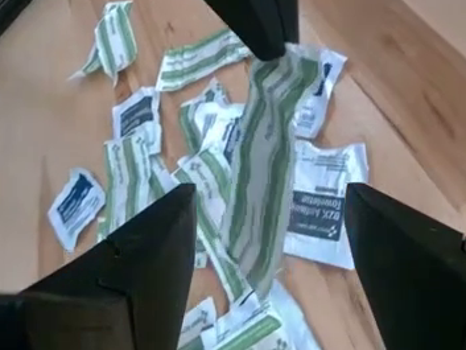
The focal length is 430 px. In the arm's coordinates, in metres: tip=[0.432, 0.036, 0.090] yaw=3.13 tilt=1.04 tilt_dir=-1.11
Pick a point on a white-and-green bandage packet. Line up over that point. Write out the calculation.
White-and-green bandage packet: pixel (194, 60)
Spot straight below the gripper: (401, 262)
Offset right in the image ≈ -0.111 m
Offset up in the image ≈ 0.146 m
Image right, in the arm's axes = (cos(yaw), sin(yaw)) = (cos(3.13), sin(3.13)) = (-1.000, 0.012)
Image up, in the arm's axes = (-sin(yaw), cos(yaw)) = (-0.012, -1.000)
Move = offset right * image right + offset up * image up = -0.111 * (-1.000, 0.012) + 0.146 * (-0.012, -1.000) = (0.109, -0.147) m
New position = tip + move = (0.432, 0.036) + (0.109, -0.147) = (0.541, -0.111) m
Distance to move = sqrt(0.109^2 + (-0.147)^2) = 0.183 m
Lined up before the move (within 0.02 m)? 0.183 >= 0.02, so no
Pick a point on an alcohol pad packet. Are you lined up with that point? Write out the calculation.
Alcohol pad packet: pixel (329, 167)
Spot straight below the gripper: (401, 262)
Offset right in the image ≈ -0.025 m
Offset up in the image ≈ 0.046 m
Image right, in the arm's axes = (cos(yaw), sin(yaw)) = (cos(3.13), sin(3.13)) = (-1.000, 0.012)
Image up, in the arm's axes = (-sin(yaw), cos(yaw)) = (-0.012, -1.000)
Move = offset right * image right + offset up * image up = -0.025 * (-1.000, 0.012) + 0.046 * (-0.012, -1.000) = (0.024, -0.046) m
New position = tip + move = (0.432, 0.036) + (0.024, -0.046) = (0.456, -0.010) m
Distance to move = sqrt(0.024^2 + (-0.046)^2) = 0.052 m
Lined up (within 0.02 m)? 0.052 >= 0.02, so no
